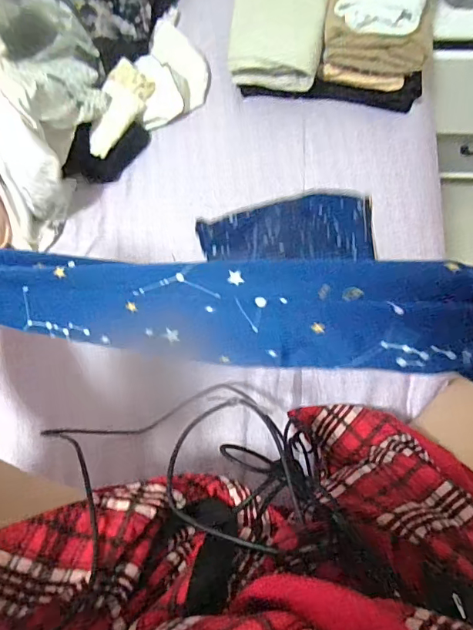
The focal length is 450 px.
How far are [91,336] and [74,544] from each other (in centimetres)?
22.9

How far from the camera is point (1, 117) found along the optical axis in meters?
0.616

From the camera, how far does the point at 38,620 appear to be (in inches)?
13.73

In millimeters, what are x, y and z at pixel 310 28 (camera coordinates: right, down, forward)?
(115, -445, 746)

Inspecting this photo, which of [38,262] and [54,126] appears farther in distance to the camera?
[54,126]

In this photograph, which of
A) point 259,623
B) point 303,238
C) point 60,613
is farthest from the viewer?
point 303,238

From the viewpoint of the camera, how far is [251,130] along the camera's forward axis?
0.780 m

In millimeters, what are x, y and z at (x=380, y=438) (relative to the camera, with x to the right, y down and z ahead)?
(193, 166, 588)

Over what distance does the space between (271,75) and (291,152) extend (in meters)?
0.115

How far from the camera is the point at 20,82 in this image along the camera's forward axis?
2.043 ft

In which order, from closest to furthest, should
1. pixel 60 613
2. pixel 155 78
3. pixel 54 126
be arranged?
1. pixel 60 613
2. pixel 54 126
3. pixel 155 78

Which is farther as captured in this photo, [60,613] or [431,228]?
[431,228]

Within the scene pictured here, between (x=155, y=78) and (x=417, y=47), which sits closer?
(x=417, y=47)

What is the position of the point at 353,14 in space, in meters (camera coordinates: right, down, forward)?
(0.173, -0.438, 0.702)

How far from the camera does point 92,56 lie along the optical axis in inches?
29.22

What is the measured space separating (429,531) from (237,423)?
27.1 cm

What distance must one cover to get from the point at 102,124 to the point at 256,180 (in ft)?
0.847

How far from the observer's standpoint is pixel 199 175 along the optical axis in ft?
2.441

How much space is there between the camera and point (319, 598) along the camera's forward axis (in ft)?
0.843

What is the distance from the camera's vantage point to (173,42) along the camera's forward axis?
837 mm

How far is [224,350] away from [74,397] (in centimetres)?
45.0

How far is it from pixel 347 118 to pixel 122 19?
399 millimetres

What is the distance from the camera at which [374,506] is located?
18.52 inches
